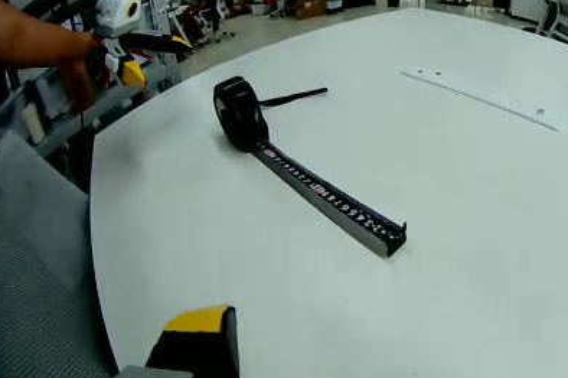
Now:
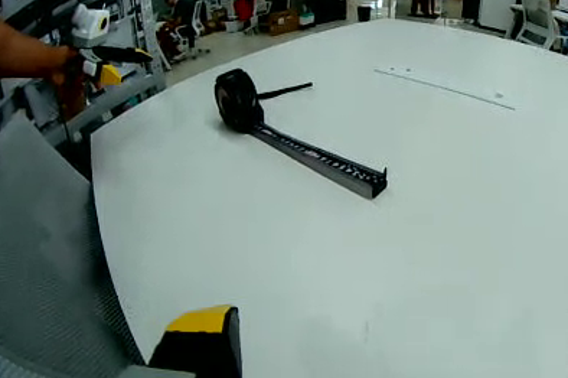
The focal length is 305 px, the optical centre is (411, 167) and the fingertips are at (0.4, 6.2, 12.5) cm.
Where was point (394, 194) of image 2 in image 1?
[412, 250]
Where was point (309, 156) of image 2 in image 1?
[315, 192]
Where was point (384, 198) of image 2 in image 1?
[400, 254]
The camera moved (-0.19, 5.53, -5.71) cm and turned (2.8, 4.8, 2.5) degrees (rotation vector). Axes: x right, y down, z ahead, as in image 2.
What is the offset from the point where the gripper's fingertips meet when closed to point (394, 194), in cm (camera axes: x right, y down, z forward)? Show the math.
In image 1: (412, 250)
Lens distortion: small
With the camera's turn undone = (412, 250) rotated by (-2.8, -4.8, -2.5) degrees = (390, 267)
Parallax in y = 267 − 194 = 73 px
Pixels from centre = 267 − 167 = 100 px
Depth = (focal length × move down − pixels from centre × move ahead) / parallax = (305 × 5.53 − 100 × (-5.71)) / 73 = (1686.65 − (-571)) / 73 = 2257.65 / 73 = 30.9 cm
Right of the camera = (x − centre x) × depth / focal length = (394 − 411) × 30.9 / 305 = -1.7 cm
Down from the camera = (y − centre y) × depth / focal length = (194 − 167) × 30.9 / 305 = 2.7 cm
Offset = (right, down, depth) − fingertips = (-1.7, 2.7, 30.9) − (0.4, 6.2, 12.5) = (-2.1, -3.5, 18.4) cm
Between the fingers? no
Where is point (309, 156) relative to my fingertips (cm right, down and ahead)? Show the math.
In image 1: (315, 192)
Lens distortion: small
With the camera's turn undone = (315, 192) rotated by (-2.8, -4.8, -2.5) degrees = (287, 213)
Parallax in y = 213 − 156 = 57 px
Pixels from centre = 213 − 167 = 46 px
Depth = (focal length × move down − pixels from centre × move ahead) / parallax = (305 × 5.53 − 46 × (-5.71)) / 57 = (1686.65 − (-262.66)) / 57 = 1949.31 / 57 = 34.2 cm
Right of the camera ≈ -11.9 cm
Down from the camera ≈ -1.2 cm
Offset = (right, down, depth) − fingertips = (-11.9, -1.2, 34.2) − (0.4, 6.2, 12.5) = (-12.3, -7.4, 21.7) cm
Between the fingers? no
